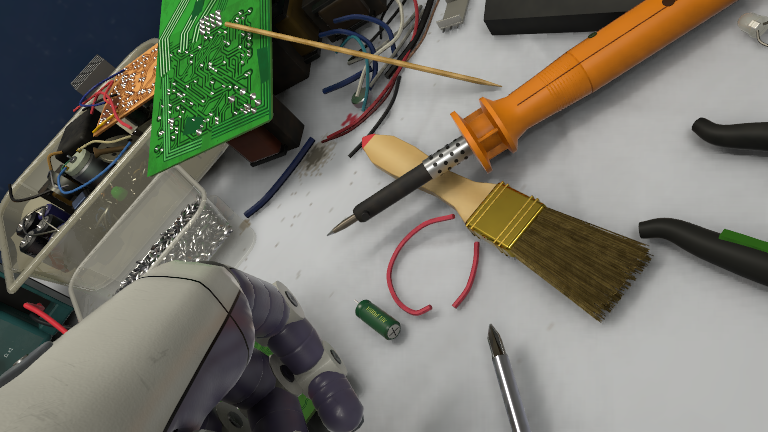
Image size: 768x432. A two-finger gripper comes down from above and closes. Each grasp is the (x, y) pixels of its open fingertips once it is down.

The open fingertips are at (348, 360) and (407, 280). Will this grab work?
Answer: Yes

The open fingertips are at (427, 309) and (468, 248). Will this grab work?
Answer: No

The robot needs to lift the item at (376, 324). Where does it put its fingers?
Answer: [[361, 352], [402, 292]]

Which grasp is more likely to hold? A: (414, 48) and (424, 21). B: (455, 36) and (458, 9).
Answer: B

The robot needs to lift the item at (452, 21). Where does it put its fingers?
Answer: [[447, 39], [455, 11]]

